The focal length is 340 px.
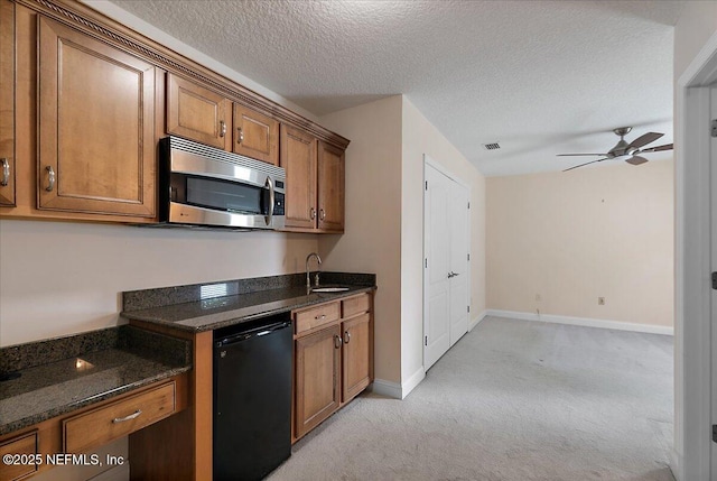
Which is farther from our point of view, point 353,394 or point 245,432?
point 353,394

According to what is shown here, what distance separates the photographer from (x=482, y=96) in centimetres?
289

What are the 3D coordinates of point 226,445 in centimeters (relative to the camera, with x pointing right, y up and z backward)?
(-66, -102, -167)

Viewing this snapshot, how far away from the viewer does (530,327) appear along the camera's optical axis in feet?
17.1

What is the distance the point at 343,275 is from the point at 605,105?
9.28ft

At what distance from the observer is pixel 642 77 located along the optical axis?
100.0 inches

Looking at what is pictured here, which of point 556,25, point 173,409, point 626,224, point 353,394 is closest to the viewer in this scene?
point 173,409

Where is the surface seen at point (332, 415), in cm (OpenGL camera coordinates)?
(-20, -132, -254)

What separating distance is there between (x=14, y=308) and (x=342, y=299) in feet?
5.78

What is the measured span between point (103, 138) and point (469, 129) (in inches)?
131

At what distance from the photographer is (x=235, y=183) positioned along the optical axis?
208cm

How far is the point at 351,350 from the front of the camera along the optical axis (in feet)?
8.74

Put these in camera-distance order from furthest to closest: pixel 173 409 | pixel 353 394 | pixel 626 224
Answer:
1. pixel 626 224
2. pixel 353 394
3. pixel 173 409

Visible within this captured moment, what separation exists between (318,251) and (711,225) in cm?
272

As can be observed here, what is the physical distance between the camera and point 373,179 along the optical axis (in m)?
2.99

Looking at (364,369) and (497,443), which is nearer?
(497,443)

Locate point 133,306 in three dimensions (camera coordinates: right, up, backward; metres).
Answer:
(-1.25, -0.37, -1.87)

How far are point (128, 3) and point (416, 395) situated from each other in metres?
3.32

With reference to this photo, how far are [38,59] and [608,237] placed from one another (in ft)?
21.5

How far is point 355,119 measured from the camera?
10.2 feet

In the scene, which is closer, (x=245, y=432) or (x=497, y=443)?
(x=245, y=432)

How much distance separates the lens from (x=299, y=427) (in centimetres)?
215

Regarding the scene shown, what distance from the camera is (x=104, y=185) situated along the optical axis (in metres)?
1.53
